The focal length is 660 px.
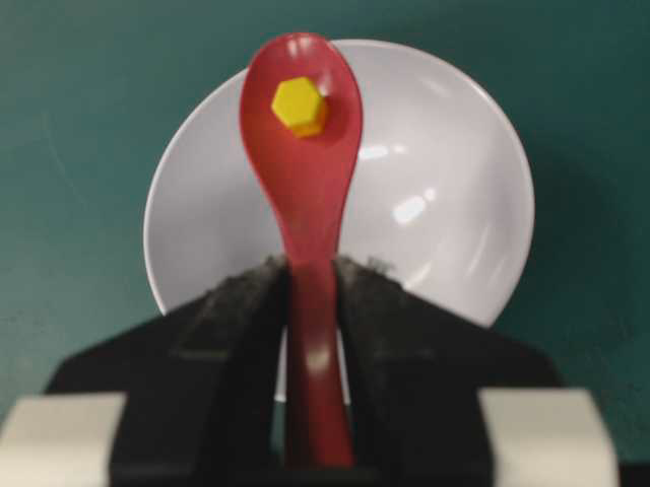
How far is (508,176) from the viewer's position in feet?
0.843

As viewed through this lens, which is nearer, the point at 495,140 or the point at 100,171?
the point at 495,140

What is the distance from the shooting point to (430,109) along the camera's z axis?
11.43 inches

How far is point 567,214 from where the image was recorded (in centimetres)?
30.6

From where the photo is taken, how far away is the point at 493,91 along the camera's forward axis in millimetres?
338

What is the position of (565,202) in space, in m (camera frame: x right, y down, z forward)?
(0.114, -0.024, 0.308)

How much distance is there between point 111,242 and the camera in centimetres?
34.7

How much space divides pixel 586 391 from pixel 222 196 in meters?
0.179

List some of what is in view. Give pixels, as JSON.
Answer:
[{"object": "yellow hexagonal prism block", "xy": [300, 107]}, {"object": "spoon", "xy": [303, 142]}]

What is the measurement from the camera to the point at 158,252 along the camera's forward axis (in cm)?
26.7

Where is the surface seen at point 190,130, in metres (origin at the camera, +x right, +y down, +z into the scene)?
(-0.057, -0.053, 0.287)

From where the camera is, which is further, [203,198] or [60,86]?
[60,86]

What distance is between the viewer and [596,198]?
0.306 meters

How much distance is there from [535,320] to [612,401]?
4.5 cm

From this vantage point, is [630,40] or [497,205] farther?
[630,40]

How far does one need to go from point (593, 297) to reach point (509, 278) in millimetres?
76

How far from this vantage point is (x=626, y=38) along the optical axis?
33.5 centimetres

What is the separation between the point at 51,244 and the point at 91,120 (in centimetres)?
7.9
